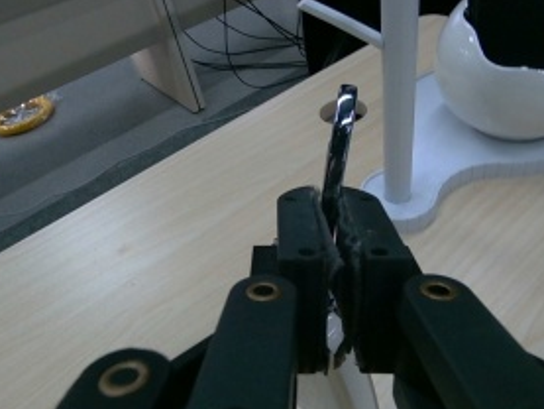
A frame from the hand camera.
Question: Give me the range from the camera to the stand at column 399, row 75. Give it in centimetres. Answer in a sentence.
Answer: The camera sees the stand at column 399, row 75 at a depth of 24.5 cm.

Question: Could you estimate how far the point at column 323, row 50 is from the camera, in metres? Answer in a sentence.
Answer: Measured from the camera, the point at column 323, row 50 is 1.421 m away.

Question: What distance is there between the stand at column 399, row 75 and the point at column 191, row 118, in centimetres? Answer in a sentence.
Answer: Measured in 3D, the distance from the stand at column 399, row 75 to the point at column 191, row 118 is 159.0 cm.

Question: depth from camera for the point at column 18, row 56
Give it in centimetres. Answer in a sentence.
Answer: From the viewpoint of this photo, the point at column 18, row 56 is 122.5 cm away.

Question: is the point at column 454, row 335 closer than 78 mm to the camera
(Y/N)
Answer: Y

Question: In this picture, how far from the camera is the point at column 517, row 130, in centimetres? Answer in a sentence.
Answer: Looking through the camera, the point at column 517, row 130 is about 31.0 cm away.

